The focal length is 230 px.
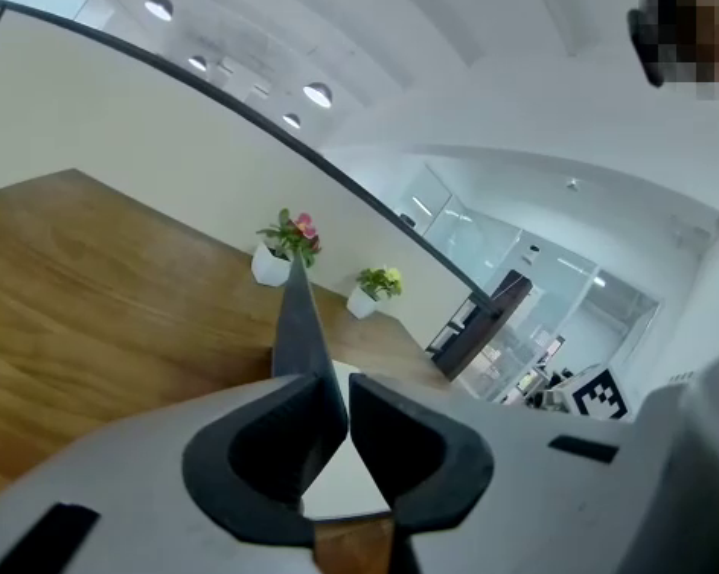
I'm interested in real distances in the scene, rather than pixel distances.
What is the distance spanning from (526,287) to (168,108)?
1.760 m

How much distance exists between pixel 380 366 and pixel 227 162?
1.684ft

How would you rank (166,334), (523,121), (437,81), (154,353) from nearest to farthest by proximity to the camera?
1. (154,353)
2. (166,334)
3. (523,121)
4. (437,81)

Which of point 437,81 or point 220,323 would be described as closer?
point 220,323

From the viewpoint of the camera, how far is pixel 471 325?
51.76 inches

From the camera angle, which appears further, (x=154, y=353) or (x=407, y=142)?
(x=407, y=142)

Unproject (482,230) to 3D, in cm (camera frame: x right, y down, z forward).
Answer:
(217.3, -95.1, 376.7)

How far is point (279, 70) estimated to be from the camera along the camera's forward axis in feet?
11.092

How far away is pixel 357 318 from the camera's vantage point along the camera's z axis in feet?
1.914

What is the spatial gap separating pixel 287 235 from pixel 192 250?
0.178 meters

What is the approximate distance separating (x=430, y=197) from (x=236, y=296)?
3949mm

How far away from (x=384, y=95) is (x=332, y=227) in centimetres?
446.4

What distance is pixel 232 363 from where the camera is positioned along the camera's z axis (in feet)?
0.764

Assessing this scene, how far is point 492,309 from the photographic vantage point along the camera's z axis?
1269 mm

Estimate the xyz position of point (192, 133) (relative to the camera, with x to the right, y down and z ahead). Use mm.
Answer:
(-318, -293, 315)

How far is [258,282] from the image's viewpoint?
416mm

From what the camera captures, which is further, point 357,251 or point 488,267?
point 488,267

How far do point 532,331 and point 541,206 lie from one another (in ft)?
5.971

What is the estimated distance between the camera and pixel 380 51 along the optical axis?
254.7 centimetres

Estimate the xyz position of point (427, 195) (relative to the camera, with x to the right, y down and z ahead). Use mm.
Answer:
(1169, -1524, 3653)

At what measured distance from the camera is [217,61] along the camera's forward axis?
312.0 cm

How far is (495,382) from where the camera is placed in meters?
3.042

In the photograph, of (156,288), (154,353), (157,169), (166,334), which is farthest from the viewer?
(157,169)
